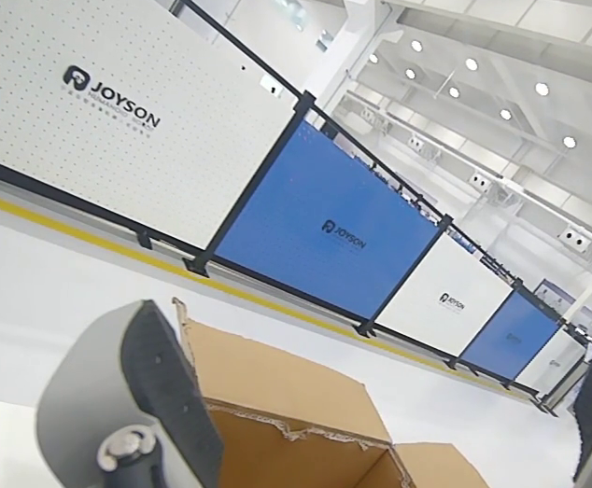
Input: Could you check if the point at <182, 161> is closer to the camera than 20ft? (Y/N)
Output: Y
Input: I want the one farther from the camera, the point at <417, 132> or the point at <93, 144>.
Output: point at <417, 132>
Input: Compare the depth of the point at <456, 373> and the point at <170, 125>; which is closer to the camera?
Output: point at <170, 125>
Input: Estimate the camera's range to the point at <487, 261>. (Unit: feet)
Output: 12.8
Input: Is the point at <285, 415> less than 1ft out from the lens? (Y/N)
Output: N
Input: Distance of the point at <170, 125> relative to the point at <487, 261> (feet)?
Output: 9.4
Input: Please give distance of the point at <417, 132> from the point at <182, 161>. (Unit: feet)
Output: 27.6
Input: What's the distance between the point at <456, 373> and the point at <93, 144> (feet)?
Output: 12.4
